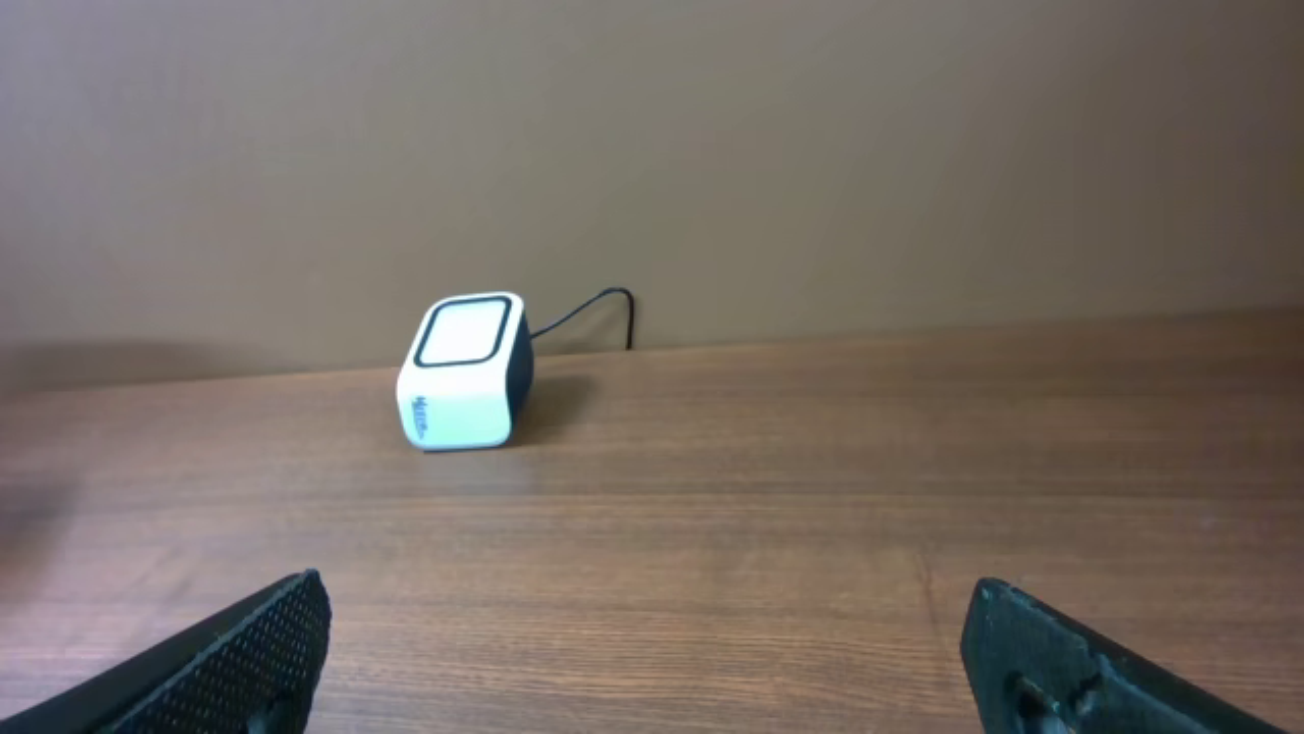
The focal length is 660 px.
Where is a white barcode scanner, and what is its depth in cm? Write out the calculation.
Pixel: (469, 368)
Endpoints: (400, 371), (532, 371)
Span in the image = 532 - 400 = 132 px
Actual span: about 10.3 cm
Depth = focal length * actual span / span in the image = 660 * 10.3 / 132 = 51.5 cm
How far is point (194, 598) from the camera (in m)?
0.400
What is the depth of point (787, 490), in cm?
41.5
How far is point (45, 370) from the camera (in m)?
0.785
